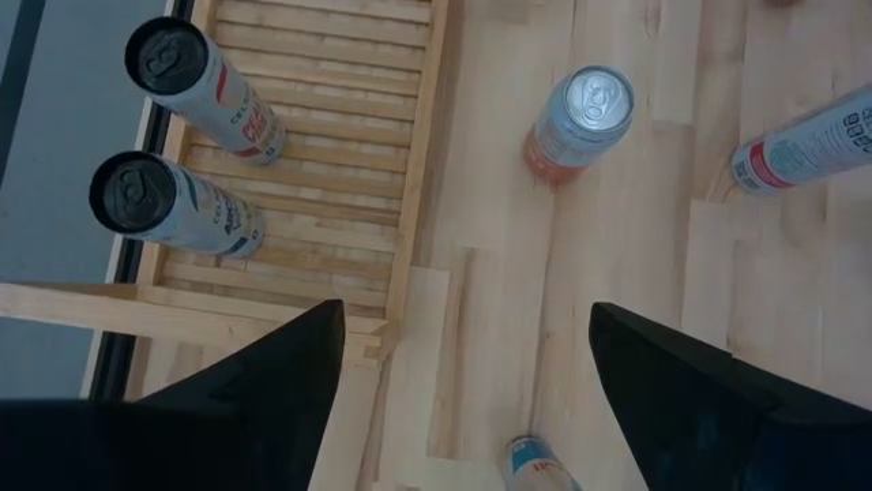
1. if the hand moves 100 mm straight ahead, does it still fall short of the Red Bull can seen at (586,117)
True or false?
true
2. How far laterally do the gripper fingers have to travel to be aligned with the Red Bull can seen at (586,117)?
right 98 mm
